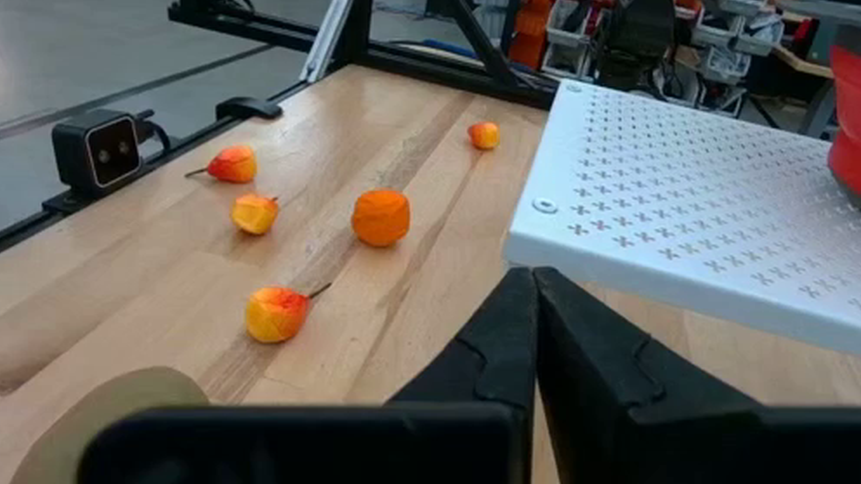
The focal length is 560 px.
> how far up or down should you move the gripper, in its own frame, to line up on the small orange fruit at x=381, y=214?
down: 95 mm
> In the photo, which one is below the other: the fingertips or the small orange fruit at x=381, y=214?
the fingertips
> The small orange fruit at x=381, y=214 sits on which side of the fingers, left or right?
left
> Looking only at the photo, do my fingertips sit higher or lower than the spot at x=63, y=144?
lower
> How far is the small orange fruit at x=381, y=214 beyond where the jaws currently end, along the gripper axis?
approximately 265 mm
